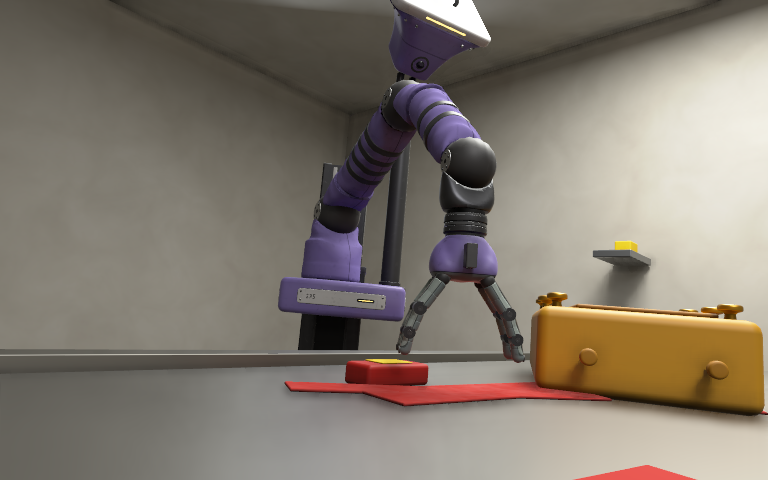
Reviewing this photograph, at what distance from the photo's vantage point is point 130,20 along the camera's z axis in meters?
3.468

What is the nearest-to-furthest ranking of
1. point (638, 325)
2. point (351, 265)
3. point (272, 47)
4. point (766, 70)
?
point (638, 325)
point (351, 265)
point (766, 70)
point (272, 47)

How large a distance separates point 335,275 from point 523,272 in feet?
8.247

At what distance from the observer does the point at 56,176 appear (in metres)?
3.105

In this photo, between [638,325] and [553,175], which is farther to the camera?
[553,175]

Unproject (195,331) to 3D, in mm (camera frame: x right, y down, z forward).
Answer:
(-1436, 697, 3731)

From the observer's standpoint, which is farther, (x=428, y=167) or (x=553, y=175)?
(x=428, y=167)

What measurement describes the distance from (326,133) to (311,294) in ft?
12.705

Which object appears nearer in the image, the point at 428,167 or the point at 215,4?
the point at 215,4

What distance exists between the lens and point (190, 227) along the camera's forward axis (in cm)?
373.2

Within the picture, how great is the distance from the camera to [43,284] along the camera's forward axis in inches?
119.41

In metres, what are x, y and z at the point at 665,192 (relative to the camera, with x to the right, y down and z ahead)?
(1.654, -0.279, 2.876)

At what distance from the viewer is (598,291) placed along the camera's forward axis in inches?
119.78

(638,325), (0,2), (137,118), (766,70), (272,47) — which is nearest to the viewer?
(638,325)

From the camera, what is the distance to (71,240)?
10.341 feet

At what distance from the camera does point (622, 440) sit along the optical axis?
45.3cm

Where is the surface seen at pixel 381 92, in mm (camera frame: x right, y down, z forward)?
(-23, -1332, 4421)

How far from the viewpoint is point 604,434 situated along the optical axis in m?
0.472

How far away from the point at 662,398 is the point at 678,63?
2940 mm

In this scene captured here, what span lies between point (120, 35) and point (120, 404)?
3.743 metres

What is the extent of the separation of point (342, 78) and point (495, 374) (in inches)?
146.62

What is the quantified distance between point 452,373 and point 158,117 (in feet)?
11.257

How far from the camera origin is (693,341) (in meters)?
0.689
